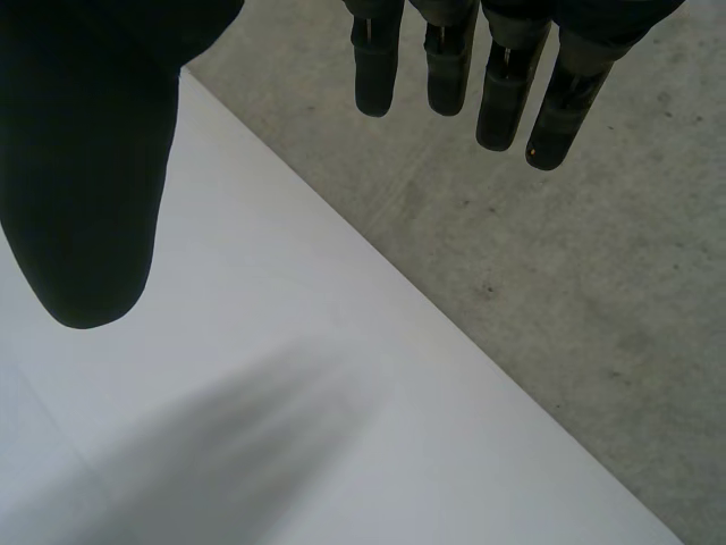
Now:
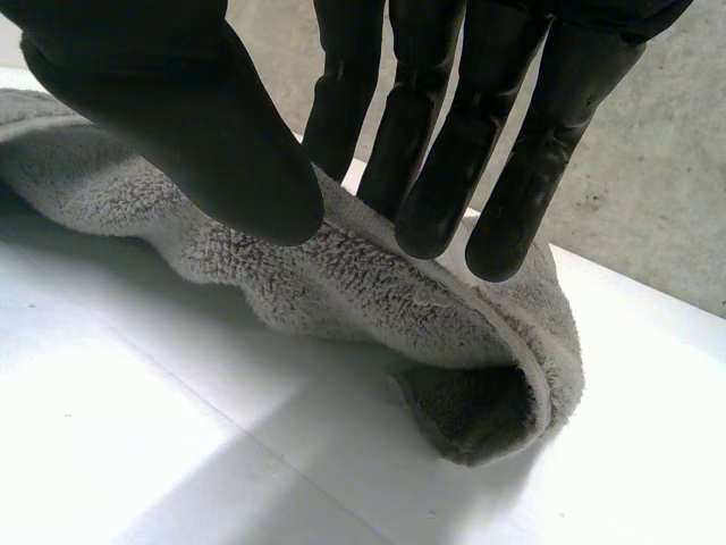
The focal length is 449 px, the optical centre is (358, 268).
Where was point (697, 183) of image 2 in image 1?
[567, 306]
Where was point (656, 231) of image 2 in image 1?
[527, 333]
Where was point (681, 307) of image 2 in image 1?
[524, 401]
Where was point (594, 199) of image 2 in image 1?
[489, 290]
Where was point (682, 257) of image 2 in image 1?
[540, 360]
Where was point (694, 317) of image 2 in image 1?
[530, 414]
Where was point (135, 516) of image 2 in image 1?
out of view
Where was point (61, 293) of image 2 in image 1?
out of view
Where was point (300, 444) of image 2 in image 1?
[127, 482]
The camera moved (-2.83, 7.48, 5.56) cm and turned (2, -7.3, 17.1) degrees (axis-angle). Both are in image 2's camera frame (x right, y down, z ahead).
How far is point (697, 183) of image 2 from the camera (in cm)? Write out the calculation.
In image 1: (567, 306)
Lens distortion: small
Corrected for the turn = (567, 306) rotated by (-2, 7.3, -17.1) degrees = (646, 248)
Shift in y = 248 - 183 = 65 px
Pixels from centre = 248 - 268 = -20 px
Depth = (focal length * move down - pixels from centre * move ahead) / shift = (449 * 7.48 - (-20) * 5.56) / 65 = (3358.52 - (-111.2)) / 65 = 3469.72 / 65 = 53.4 cm
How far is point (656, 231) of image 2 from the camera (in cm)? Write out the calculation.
In image 1: (527, 333)
Lens distortion: small
Corrected for the turn = (527, 333) rotated by (-2, 7.3, -17.1) degrees = (611, 288)
Shift in y = 288 - 231 = 57 px
Pixels from centre = 288 - 268 = 20 px
Depth = (focal length * move down - pixels from centre * move ahead) / shift = (449 * 7.48 - 20 * 5.56) / 57 = (3358.52 - 111.2) / 57 = 3247.32 / 57 = 57.0 cm
